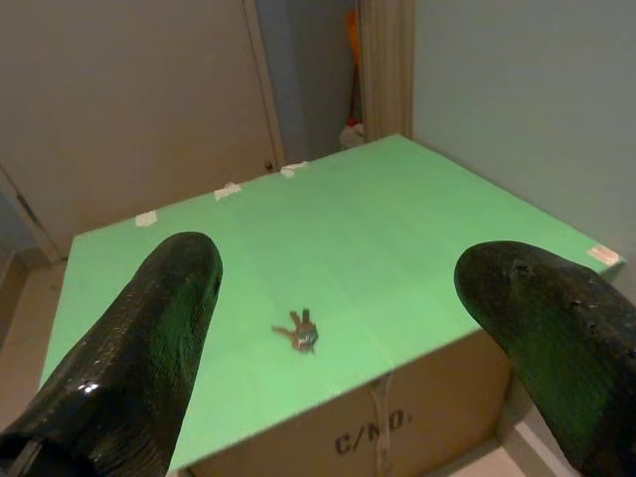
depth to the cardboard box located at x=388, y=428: 0.543m.
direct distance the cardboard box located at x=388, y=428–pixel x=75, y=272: 0.505m.
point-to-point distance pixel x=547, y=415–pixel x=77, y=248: 0.729m.
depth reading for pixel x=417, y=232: 0.562m.
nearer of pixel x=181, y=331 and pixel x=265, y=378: Pixel x=181, y=331.
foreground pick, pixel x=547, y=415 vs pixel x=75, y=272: Pixel x=547, y=415.
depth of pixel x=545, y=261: 0.079m.
